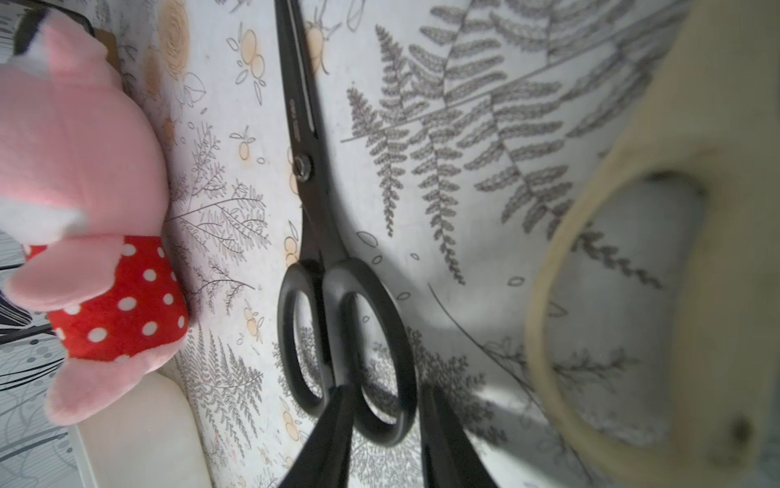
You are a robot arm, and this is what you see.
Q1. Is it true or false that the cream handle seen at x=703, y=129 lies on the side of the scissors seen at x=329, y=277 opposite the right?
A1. false

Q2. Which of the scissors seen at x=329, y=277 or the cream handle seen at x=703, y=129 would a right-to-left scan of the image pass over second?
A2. the scissors

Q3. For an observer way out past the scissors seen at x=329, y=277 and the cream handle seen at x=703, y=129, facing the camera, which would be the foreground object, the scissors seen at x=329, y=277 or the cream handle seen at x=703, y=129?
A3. the scissors

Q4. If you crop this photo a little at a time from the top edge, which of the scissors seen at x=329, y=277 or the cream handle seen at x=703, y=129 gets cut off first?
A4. the cream handle

